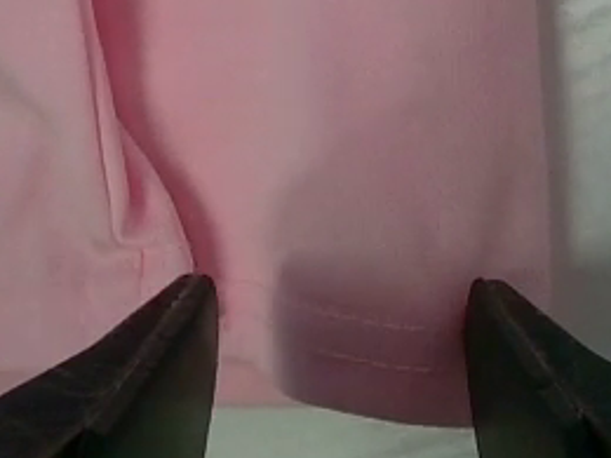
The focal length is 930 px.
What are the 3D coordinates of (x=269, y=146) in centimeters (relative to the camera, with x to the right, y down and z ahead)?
(-0.7, -1.5, 17.0)

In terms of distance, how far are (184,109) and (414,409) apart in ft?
0.235

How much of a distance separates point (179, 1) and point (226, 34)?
0.013 m

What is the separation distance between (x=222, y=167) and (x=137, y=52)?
1.17 inches

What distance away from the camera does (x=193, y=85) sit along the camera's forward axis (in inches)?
7.02

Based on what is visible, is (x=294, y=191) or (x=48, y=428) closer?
(x=48, y=428)

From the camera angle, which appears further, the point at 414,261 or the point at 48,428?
the point at 414,261

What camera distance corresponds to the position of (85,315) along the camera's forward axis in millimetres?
199

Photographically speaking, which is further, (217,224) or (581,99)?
(217,224)

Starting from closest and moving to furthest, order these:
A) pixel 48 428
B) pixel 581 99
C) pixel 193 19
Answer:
pixel 48 428 < pixel 581 99 < pixel 193 19

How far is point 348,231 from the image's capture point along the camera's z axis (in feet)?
0.539

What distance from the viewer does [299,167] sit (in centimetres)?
16.7

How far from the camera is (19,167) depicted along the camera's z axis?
20.0 cm

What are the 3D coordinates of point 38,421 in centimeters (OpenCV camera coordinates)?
(-2.5, 1.8, 8.9)

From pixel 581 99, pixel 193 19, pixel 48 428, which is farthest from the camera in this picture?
pixel 193 19

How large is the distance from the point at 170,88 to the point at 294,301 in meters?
0.049

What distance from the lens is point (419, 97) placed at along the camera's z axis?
0.509 ft

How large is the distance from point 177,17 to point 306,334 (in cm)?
6.5

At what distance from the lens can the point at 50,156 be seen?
0.194m

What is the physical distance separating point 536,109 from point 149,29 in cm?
7.8

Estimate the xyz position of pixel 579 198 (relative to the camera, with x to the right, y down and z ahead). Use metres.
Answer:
(0.046, -0.005, 0.153)

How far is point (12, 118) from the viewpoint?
0.199 metres

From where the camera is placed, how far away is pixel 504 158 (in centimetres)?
15.3
